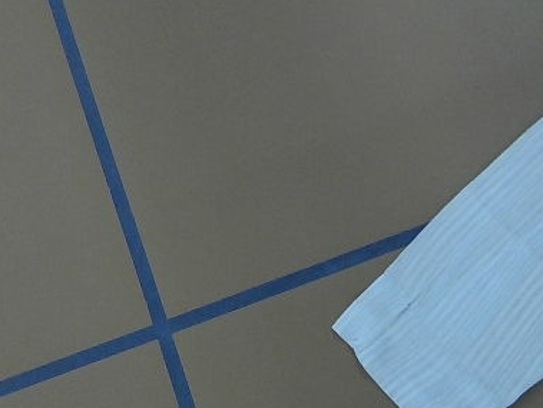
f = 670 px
Measured from the camera, point (376, 110) is 47 cm away.
The distance from point (376, 110) to point (370, 318) is 14 cm.
The range from the camera to point (529, 39) is 47 cm.
Point (529, 39) and point (0, 264) are 40 cm apart.
The segment joining point (357, 351) and point (53, 394) has a length of 20 cm.
